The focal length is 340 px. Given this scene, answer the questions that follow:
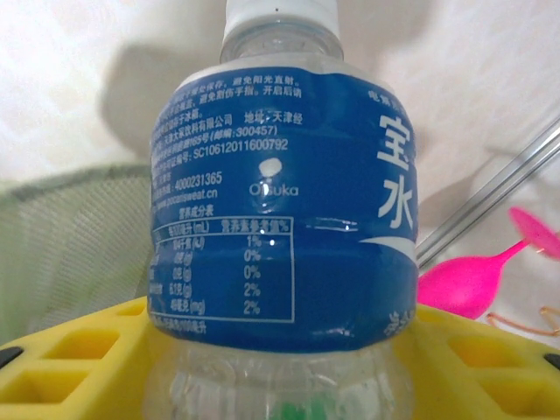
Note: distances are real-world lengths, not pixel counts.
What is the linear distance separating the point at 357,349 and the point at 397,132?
0.150 feet

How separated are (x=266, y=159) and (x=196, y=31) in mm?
266

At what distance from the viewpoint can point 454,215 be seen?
676mm

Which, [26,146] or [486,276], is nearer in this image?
[26,146]

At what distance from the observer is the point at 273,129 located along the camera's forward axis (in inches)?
2.55

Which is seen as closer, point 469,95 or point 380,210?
point 380,210

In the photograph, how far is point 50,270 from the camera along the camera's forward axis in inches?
6.46

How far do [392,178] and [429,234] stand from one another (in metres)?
0.709

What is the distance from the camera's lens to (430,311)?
8.3 cm

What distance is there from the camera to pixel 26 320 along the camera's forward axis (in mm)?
173

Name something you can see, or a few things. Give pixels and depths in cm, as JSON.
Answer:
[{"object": "goblet", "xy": [472, 280], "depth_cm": 40.5}, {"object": "slanting metal frame post", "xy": [489, 198], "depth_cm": 62.5}]

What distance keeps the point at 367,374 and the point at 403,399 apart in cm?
1.3

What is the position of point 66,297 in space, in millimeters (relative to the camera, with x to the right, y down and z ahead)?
(-115, 48, 184)

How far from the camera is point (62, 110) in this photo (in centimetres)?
30.0

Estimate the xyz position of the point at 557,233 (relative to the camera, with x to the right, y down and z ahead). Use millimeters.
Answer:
(443, 39, 538)

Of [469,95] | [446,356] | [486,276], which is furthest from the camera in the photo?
[469,95]

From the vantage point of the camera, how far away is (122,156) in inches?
13.91

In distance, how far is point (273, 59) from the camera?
0.069m
